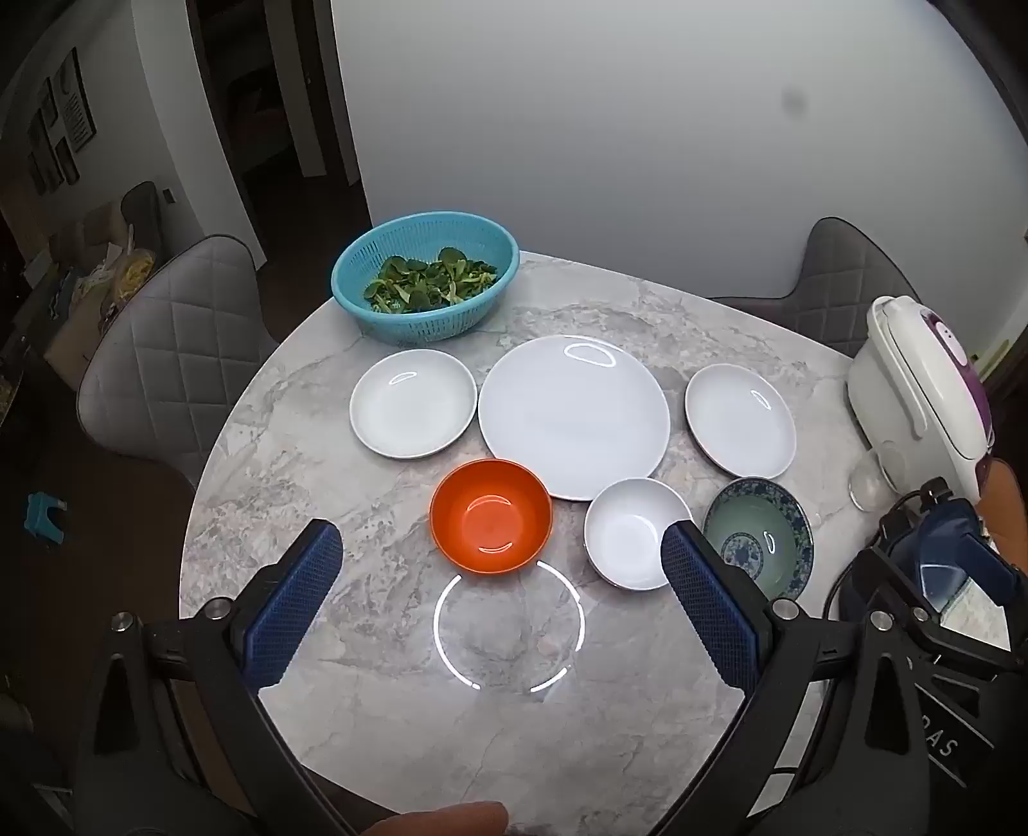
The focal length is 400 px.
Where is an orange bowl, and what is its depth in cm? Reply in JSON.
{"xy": [492, 525], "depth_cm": 39.0}
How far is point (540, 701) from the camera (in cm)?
29.8
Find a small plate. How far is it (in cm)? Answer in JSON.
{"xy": [413, 402], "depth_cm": 47.5}
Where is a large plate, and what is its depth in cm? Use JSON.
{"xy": [574, 417], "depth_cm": 46.4}
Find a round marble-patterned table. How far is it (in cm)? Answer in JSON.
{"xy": [335, 708], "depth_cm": 28.4}
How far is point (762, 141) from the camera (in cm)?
59.1
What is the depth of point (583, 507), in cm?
40.4
